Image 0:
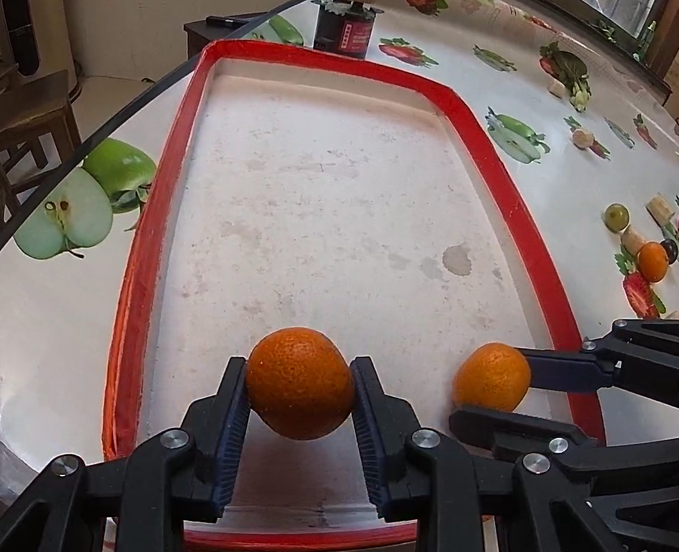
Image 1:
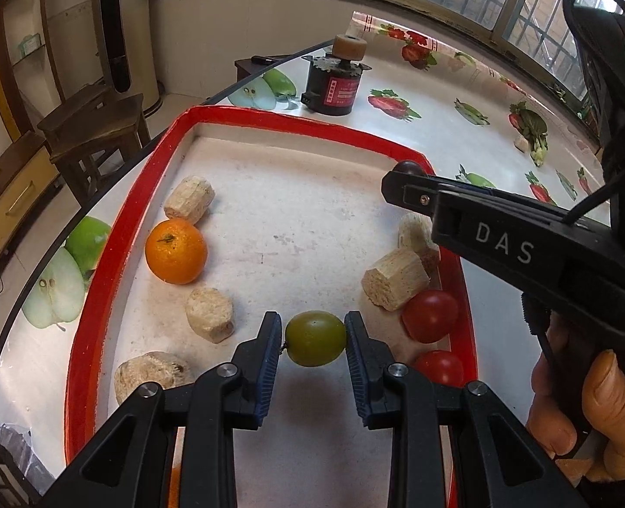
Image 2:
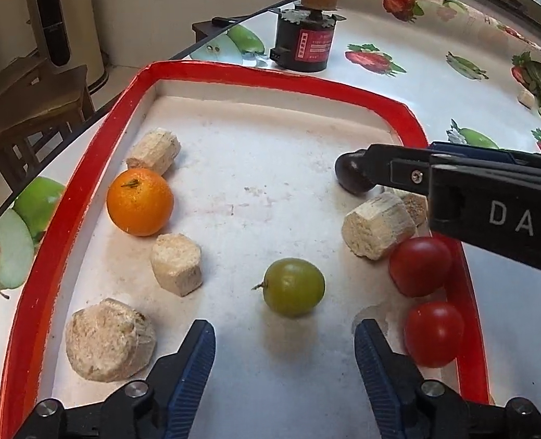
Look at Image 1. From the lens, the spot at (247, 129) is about 19.5 centimetres away.
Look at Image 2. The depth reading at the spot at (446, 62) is 38.9 centimetres.
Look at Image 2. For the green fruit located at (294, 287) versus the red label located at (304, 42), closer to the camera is the green fruit.
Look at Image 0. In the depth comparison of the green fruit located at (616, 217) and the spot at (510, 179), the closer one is the spot at (510, 179).
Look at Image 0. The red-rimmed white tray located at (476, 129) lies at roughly 26.0 centimetres from the camera.
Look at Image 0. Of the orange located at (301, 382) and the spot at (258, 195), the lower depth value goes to the orange located at (301, 382).
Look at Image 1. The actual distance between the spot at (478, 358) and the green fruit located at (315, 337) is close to 13.2 centimetres.
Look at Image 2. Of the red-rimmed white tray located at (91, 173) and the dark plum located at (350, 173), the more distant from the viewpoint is the dark plum.
